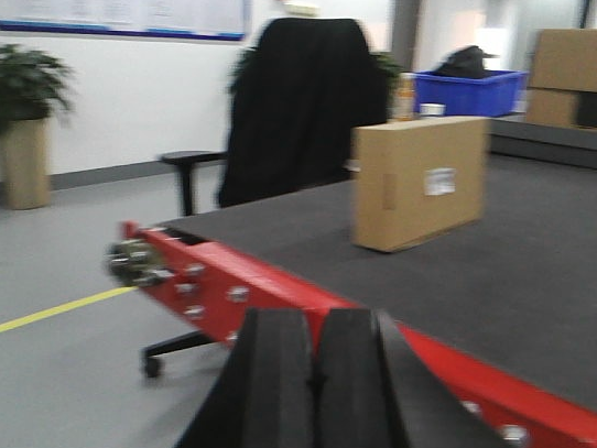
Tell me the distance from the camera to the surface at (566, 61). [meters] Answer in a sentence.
The camera depth at the surface at (566, 61) is 1.438 m.
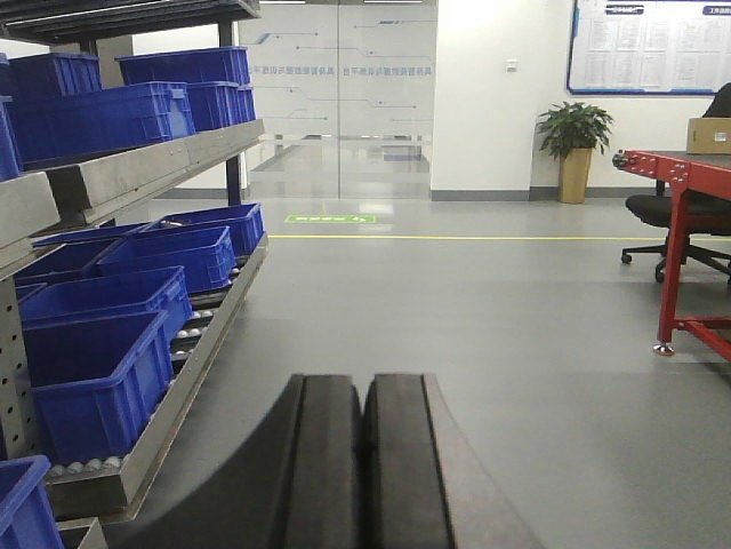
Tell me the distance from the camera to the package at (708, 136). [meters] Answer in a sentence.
The camera depth at the package at (708, 136) is 2.378 m.
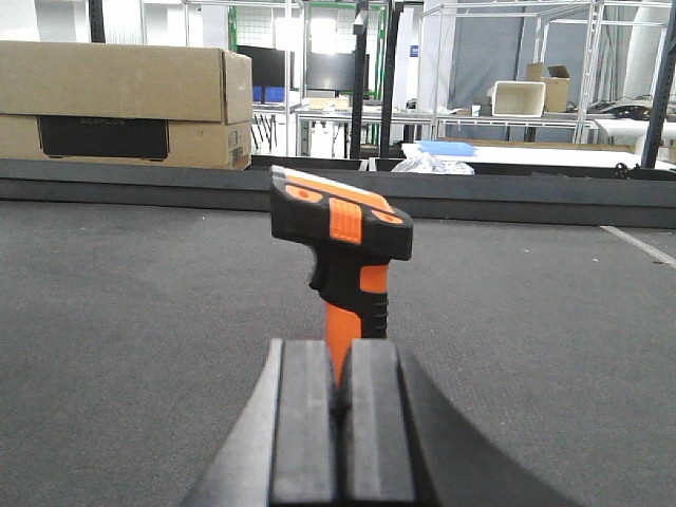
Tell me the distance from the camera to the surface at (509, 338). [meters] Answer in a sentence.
The camera depth at the surface at (509, 338) is 0.525 m.
